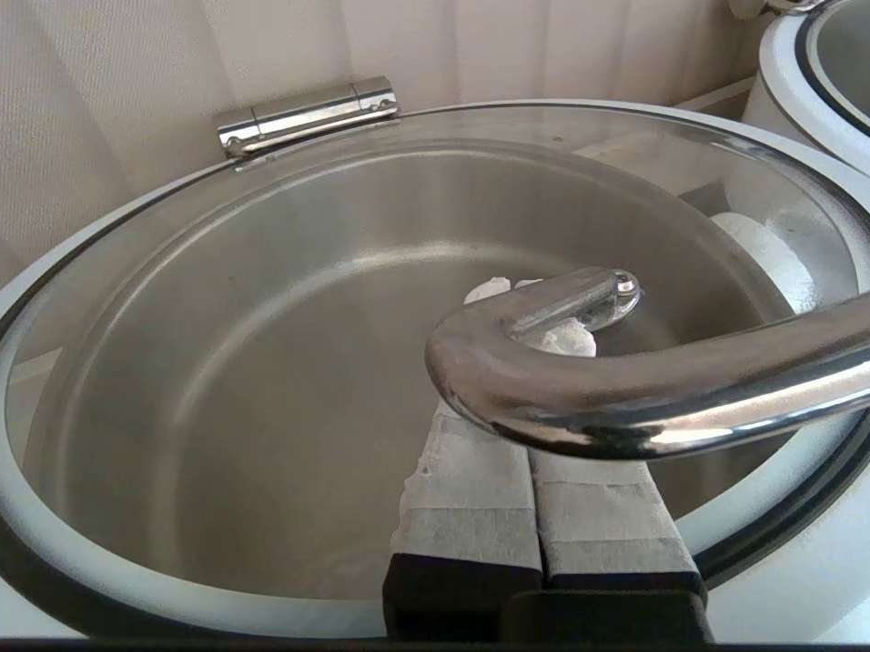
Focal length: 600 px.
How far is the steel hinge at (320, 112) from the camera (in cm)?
37.2
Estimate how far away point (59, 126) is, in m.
0.328
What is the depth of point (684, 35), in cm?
49.1
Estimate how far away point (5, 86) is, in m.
0.305
